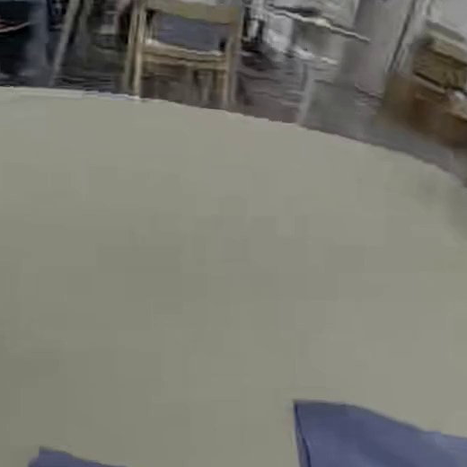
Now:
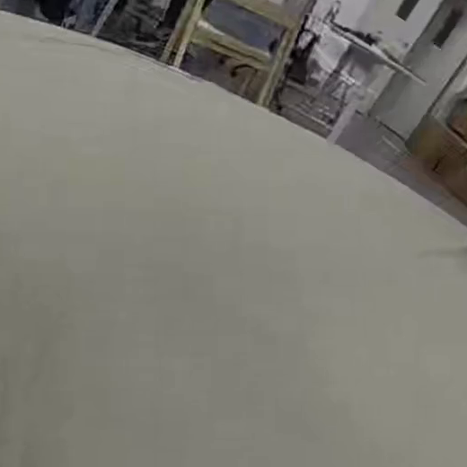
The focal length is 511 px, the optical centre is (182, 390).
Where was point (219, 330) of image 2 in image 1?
[200, 304]
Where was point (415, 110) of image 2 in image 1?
[378, 67]
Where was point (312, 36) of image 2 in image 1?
[259, 23]
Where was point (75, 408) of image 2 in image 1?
[94, 381]
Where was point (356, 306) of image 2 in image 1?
[322, 260]
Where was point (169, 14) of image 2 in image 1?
[119, 39]
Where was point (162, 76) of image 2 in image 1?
[118, 106]
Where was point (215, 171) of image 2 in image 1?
[180, 178]
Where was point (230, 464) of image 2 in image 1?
[222, 399]
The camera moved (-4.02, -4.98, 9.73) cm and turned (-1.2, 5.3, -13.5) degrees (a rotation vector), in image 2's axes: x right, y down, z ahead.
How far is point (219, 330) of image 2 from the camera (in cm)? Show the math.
Same point in image 1: (200, 304)
Lens distortion: small
Without the rotation = (200, 304) rotated by (1.2, -5.3, 13.5) degrees = (174, 294)
Disparity in x = 174 - 219 = -45 px
Pixels from centre = 174 - 182 = -8 px
Depth = (focal length * move right - pixels from centre * move ahead) / disparity = (511 * (-4.02) - (-8) * 9.73) / (-45) = (-2054.22 - (-77.84)) / (-45) = -1976.38 / (-45) = 43.9 cm
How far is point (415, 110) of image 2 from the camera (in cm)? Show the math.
Same point in image 1: (378, 67)
Lens distortion: too large to triangulate
Estimated depth ~ 540.6 cm
